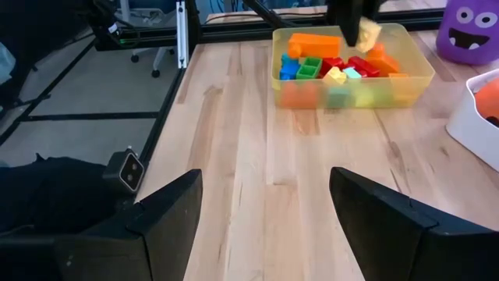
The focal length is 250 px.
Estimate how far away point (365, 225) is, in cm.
8.1
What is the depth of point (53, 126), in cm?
185.0
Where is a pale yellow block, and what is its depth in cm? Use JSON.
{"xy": [369, 28], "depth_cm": 32.9}
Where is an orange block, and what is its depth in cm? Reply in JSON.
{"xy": [309, 45], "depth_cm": 47.9}
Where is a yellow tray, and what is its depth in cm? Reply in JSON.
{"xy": [383, 92], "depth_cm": 41.2}
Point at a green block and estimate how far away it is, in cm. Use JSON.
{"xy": [307, 72], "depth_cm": 47.3}
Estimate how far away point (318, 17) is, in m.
0.659
